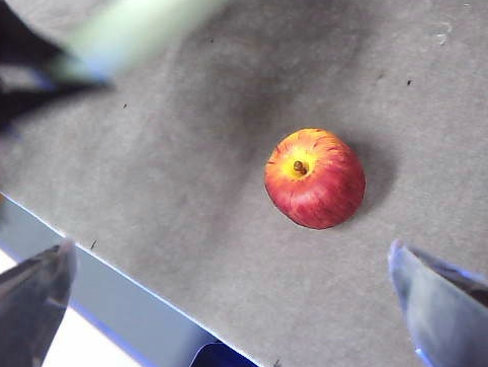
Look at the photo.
In the left-right direction, the plate @ (157, 3) is displaced from the claw by 0.047 m to the left.
Ignoring sideways offset, the plate @ (157, 3) is ahead of the fingertips along the approach axis by 0.174 m.
Per the wrist feed, pointing the jaws at the plate @ (157, 3) needs a move up.
